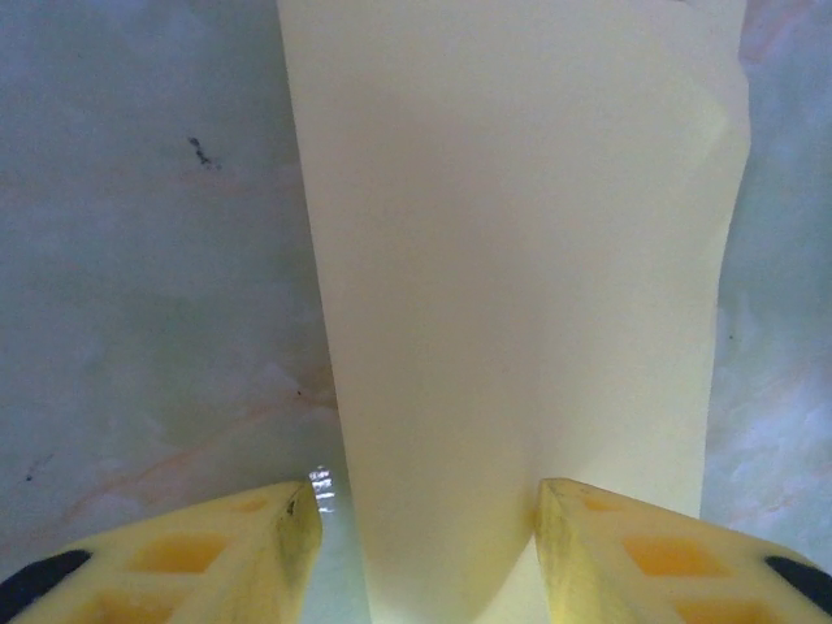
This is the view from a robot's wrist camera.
**Question:** In the wrist camera image, what side-to-side and up-down translation aligns the tool tip with the paper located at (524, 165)? (in cm)
**Answer:** Correction is 1.8 cm to the right and 5.1 cm up.

**Question:** how far is the paper in front of gripper along the direction its pointing
(in cm)
**Answer:** 2.3 cm along the approach axis.

